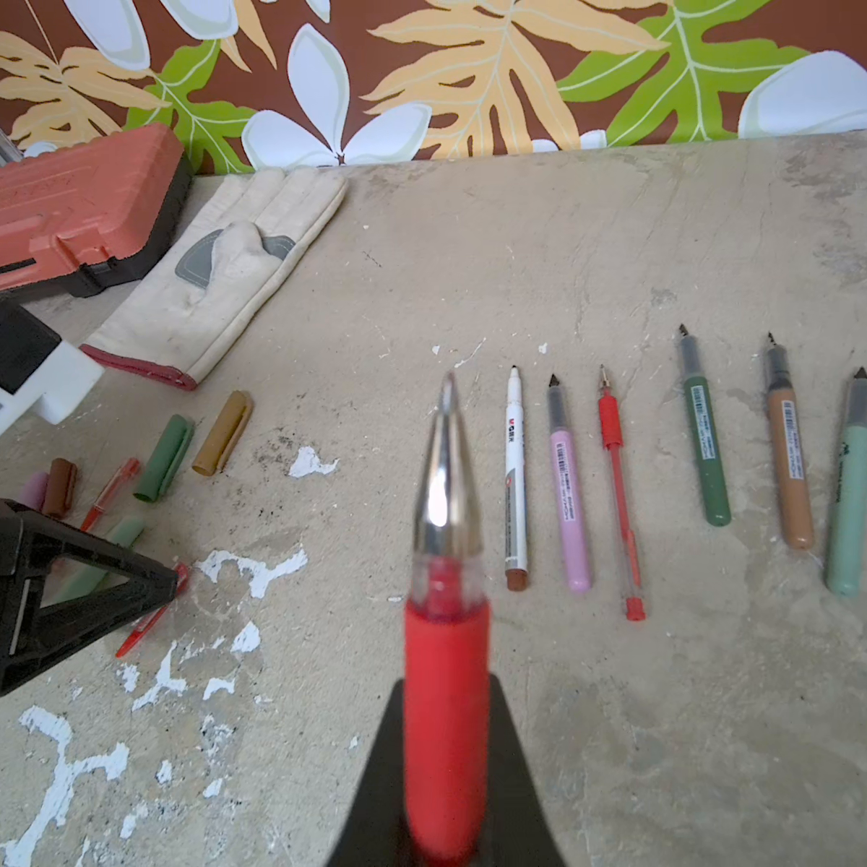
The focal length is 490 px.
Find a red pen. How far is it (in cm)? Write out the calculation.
Position in the image: (446, 638)
Edges: (404, 619), (490, 620)
Span in the image = sqrt((490 - 404)^2 + (620 - 619)^2) = 86 px
Actual span: about 1.0 cm
Distance from the camera = focal length * actual span / span in the image = 490 * 1.0 / 86 = 5.7 cm
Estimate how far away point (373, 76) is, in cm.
46.4
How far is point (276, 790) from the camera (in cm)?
20.8
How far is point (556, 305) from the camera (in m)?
0.332
